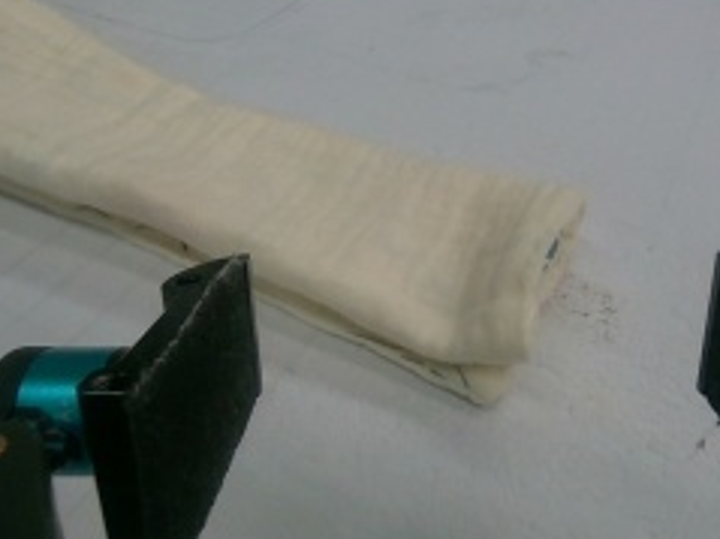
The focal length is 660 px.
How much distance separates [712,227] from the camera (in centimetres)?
21.5

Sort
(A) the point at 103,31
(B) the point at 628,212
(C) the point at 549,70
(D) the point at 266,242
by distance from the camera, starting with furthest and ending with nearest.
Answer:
(A) the point at 103,31
(C) the point at 549,70
(B) the point at 628,212
(D) the point at 266,242

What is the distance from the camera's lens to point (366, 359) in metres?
0.18

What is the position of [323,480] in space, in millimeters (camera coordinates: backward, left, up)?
(-159, 8, -51)

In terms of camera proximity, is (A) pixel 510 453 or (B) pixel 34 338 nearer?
(A) pixel 510 453

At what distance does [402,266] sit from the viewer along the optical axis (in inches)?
7.68

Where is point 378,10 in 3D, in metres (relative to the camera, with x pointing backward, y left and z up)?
(-0.336, -0.010, 0.133)

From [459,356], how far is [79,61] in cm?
19.1

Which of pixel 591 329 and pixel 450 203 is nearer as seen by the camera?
pixel 591 329

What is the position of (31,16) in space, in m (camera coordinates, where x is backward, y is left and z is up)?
(-0.263, 0.126, 0.098)

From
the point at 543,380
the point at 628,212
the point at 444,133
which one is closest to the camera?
the point at 543,380

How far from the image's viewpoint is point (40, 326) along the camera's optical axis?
0.20m

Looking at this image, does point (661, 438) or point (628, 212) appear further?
point (628, 212)

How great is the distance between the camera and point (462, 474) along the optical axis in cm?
15.8

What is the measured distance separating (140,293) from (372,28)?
187 mm

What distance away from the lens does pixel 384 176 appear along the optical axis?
0.733ft

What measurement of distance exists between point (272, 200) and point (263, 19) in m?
0.15

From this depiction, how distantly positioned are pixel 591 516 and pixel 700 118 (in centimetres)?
18.6

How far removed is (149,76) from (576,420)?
20.2cm

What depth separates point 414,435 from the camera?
0.17 m

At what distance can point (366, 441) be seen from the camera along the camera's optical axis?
0.17 m

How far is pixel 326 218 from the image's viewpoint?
8.27 inches

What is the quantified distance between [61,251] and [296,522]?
0.12m
